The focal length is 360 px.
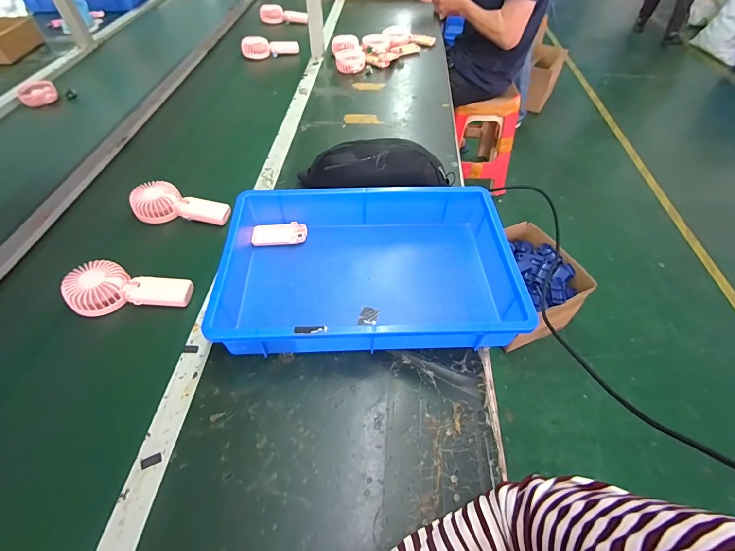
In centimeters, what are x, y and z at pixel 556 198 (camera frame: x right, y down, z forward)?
(91.4, -37.3, 174.8)

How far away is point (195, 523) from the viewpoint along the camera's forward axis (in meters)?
0.387

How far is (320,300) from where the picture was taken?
22.48 inches

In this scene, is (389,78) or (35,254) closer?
(35,254)

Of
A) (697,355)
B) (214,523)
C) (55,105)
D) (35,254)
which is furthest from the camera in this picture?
(697,355)

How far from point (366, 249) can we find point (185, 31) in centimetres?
177.2

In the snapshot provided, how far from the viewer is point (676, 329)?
138.4cm

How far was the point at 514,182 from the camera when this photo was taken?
178.5 centimetres

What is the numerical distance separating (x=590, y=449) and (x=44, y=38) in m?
2.224

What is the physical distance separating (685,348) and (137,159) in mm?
1838

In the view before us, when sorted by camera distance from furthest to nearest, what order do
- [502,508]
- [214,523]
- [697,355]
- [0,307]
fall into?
[697,355], [0,307], [214,523], [502,508]

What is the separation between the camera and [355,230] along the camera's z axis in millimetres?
664

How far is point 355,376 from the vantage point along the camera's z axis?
0.498 metres

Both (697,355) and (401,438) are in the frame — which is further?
(697,355)

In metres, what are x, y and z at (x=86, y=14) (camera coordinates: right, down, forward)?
(-0.970, -0.900, 1.246)

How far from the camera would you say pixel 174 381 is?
484mm

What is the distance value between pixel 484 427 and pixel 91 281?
612 mm

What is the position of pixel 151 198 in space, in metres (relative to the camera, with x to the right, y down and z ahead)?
(-0.403, -0.143, 0.673)

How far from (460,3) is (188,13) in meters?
1.293

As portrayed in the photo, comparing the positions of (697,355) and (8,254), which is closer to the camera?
(8,254)

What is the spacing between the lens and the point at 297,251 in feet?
2.092

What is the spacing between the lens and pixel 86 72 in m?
1.114

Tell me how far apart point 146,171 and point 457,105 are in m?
1.210
